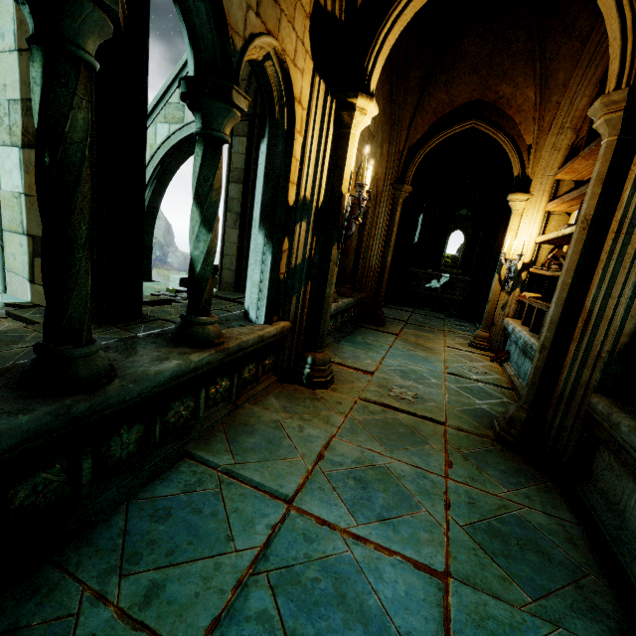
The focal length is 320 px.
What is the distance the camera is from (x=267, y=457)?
2.48 meters

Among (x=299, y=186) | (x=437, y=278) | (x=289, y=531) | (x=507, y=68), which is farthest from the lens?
(x=437, y=278)

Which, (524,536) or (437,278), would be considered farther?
(437,278)

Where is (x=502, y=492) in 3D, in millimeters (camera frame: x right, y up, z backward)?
(1483, -1403, -2559)

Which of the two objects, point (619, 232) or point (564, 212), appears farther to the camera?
point (564, 212)

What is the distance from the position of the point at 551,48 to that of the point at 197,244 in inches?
264

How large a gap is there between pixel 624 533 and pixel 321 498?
81.2 inches

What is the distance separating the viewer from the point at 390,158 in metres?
6.77

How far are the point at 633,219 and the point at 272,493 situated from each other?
3441mm

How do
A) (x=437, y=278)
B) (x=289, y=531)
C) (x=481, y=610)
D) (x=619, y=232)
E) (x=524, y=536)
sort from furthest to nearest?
(x=437, y=278)
(x=619, y=232)
(x=524, y=536)
(x=289, y=531)
(x=481, y=610)

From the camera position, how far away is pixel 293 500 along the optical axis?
85.0 inches

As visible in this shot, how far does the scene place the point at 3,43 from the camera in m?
4.75

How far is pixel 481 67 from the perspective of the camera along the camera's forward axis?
19.6 feet

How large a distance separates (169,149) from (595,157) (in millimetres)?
9633

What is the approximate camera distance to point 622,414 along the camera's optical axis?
2.29m

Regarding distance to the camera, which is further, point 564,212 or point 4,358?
point 564,212

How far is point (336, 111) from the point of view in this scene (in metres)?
3.34

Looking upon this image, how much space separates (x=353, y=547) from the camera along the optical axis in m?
1.92

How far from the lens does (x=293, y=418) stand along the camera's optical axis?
316cm

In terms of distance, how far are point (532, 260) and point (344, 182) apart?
4.63 meters

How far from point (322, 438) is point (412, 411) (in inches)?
50.5

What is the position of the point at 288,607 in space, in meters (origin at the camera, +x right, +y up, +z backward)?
(-0.14, -1.42, -1.55)

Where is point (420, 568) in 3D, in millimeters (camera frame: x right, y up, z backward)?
(595, -1452, -1840)
